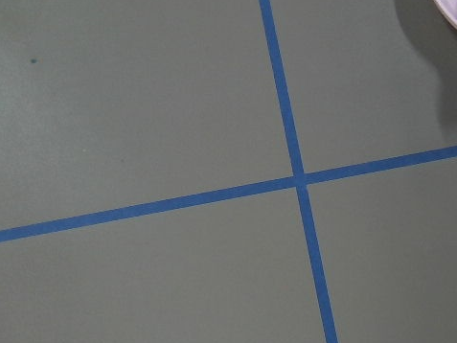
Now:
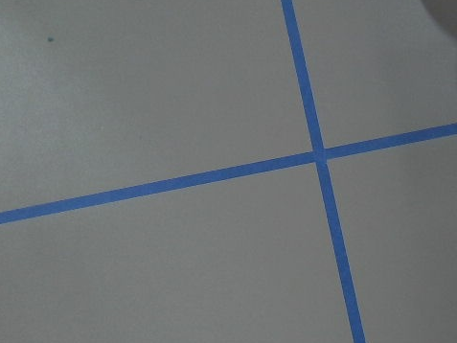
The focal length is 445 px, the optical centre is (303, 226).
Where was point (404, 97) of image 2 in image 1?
[384, 123]
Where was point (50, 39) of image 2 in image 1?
[33, 61]
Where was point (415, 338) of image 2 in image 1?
out of view
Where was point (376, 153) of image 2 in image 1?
[355, 179]
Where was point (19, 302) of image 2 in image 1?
[0, 323]
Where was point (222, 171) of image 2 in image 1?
[204, 194]
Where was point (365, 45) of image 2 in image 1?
[346, 72]
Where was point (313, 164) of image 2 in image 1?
[293, 188]
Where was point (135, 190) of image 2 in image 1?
[117, 212]
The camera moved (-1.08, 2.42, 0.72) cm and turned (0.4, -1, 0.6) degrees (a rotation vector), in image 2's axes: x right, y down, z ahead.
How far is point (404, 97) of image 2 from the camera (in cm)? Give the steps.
In image 1: (384, 123)
Lens distortion: small
With the camera's turn undone = (384, 123) rotated by (-0.4, 1, -0.6) degrees = (391, 125)
Shift in y = 125 - 97 = 28 px
Pixels from centre = 125 - 226 = -101 px
Depth = (focal length * move down - pixels from centre * move ahead) / shift = (445 * 2.42 - (-101) * 0.72) / 28 = (1076.9 - (-72.72)) / 28 = 1149.62 / 28 = 41.1 cm
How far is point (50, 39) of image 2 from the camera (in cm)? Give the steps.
In image 1: (33, 61)
Lens distortion: small
With the camera's turn undone = (33, 61) rotated by (-0.4, 1, -0.6) degrees = (43, 69)
Shift in y = 69 - 39 = 30 px
Pixels from centre = 69 - 226 = -157 px
Depth = (focal length * move down - pixels from centre * move ahead) / shift = (445 * 2.42 - (-157) * 0.72) / 30 = (1076.9 - (-113.04)) / 30 = 1189.94 / 30 = 39.7 cm
